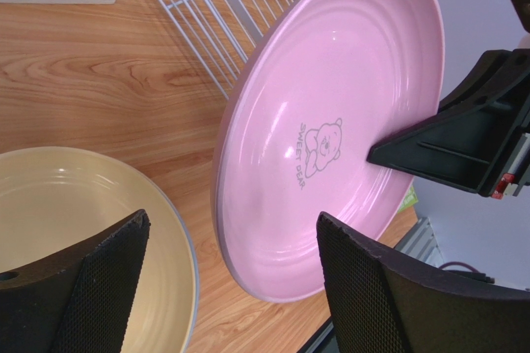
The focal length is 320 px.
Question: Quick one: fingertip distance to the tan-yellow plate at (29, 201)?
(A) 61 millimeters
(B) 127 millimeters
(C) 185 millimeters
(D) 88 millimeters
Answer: C

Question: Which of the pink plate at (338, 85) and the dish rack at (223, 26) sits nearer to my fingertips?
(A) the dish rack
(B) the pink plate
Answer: B

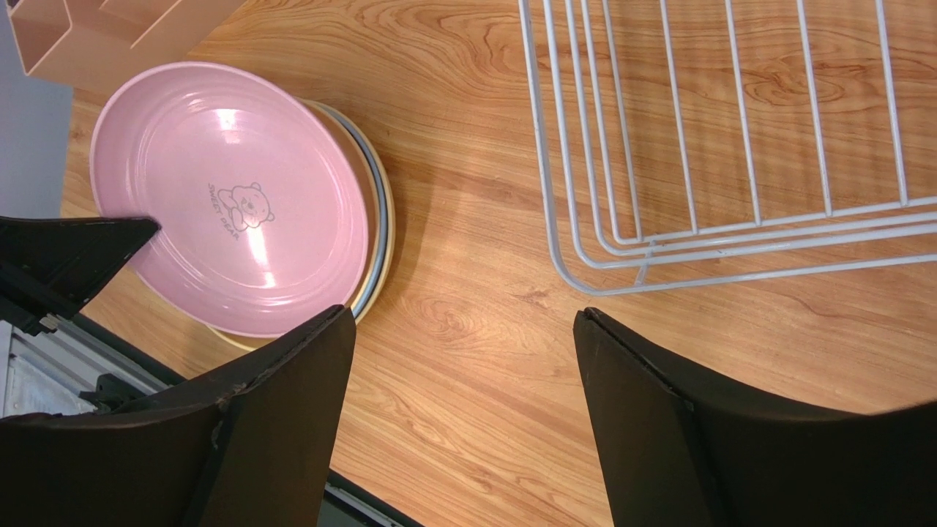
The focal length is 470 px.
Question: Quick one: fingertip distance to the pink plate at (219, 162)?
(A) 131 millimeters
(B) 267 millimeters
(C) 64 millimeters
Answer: B

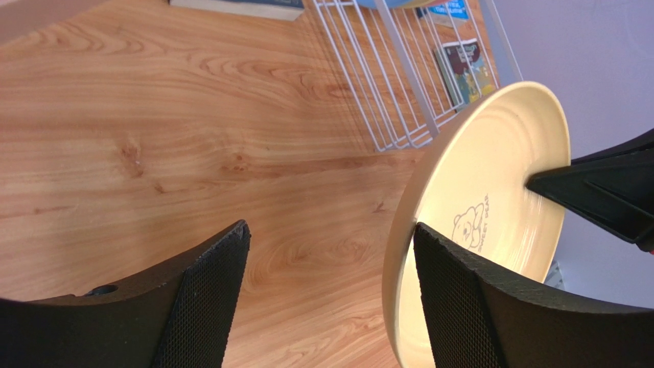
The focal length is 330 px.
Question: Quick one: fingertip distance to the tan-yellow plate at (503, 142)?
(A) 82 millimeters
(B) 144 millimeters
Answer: B

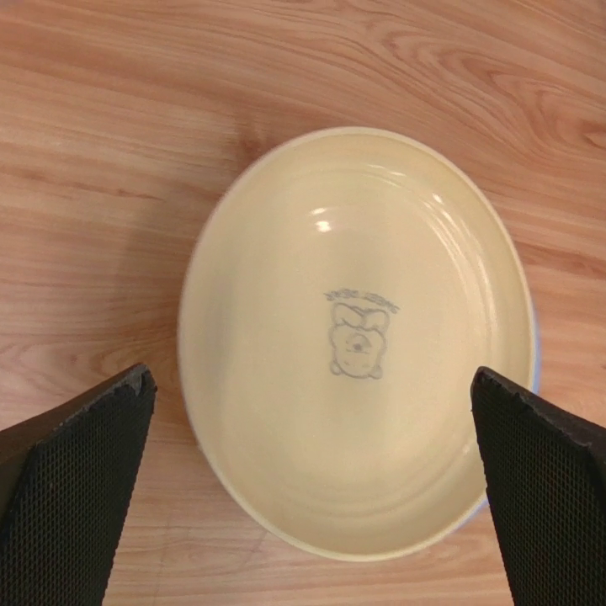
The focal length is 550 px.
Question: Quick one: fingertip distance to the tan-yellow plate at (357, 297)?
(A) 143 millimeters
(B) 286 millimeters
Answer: A

